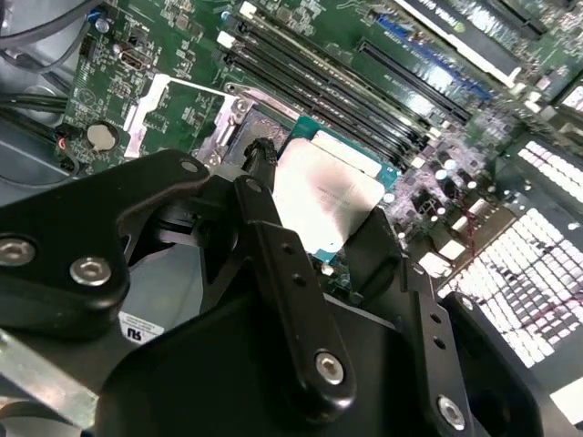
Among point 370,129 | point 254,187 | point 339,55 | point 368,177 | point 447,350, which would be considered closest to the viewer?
point 447,350

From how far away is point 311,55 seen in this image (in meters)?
0.23

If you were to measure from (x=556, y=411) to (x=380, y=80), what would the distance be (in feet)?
0.67

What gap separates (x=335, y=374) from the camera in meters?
0.06

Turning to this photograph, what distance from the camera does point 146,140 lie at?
0.27 meters

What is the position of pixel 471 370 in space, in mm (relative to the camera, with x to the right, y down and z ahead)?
(51, 43, 100)

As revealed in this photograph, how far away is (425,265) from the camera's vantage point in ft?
0.92

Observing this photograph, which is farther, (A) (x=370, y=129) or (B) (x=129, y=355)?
(A) (x=370, y=129)

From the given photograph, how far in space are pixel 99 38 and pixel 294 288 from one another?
236 mm

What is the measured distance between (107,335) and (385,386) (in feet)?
0.18

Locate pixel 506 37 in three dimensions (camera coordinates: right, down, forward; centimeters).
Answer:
(13.4, -11.0, 22.1)

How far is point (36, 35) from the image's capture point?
0.598 ft

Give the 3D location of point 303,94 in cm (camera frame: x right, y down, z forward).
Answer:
(0.9, -8.2, 24.2)

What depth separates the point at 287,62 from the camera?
0.23 metres

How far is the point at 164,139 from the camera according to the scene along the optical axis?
0.870 feet

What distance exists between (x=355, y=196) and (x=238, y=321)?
0.282 feet

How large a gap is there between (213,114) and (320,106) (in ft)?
0.25

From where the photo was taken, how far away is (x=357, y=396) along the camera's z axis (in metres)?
0.07

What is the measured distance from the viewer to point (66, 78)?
0.26 metres

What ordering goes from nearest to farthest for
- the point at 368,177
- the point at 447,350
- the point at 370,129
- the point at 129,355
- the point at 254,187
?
the point at 129,355
the point at 447,350
the point at 254,187
the point at 368,177
the point at 370,129

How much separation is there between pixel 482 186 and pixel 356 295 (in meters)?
0.19

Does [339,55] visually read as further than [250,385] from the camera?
Yes

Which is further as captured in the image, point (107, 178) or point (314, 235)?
point (314, 235)
